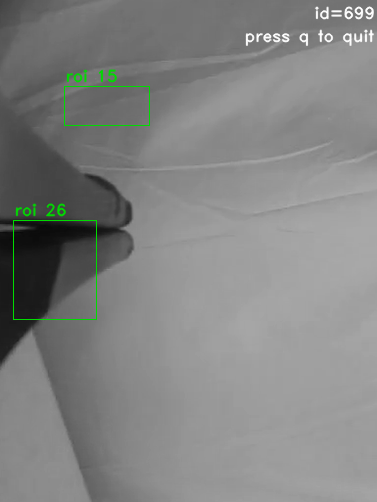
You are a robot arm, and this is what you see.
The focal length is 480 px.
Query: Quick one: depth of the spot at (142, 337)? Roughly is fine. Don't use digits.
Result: Eighty-nine centimetres.
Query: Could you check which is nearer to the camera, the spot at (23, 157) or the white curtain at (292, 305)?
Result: The spot at (23, 157).
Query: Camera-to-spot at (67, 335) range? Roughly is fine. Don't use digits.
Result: Ninety-two centimetres.
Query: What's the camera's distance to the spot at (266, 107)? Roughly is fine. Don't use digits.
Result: Seventy-one centimetres.
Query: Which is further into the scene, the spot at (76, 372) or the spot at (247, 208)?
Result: The spot at (76, 372).
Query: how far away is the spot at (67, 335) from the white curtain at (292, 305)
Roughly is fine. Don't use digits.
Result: Forty-two centimetres.
